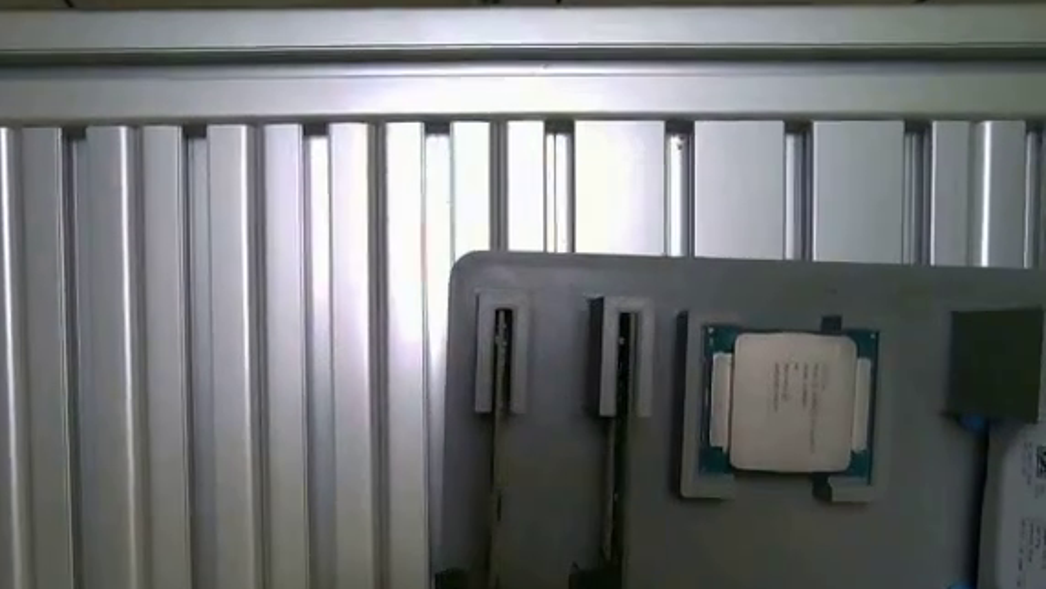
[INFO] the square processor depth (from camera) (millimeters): 217
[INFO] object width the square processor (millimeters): 52
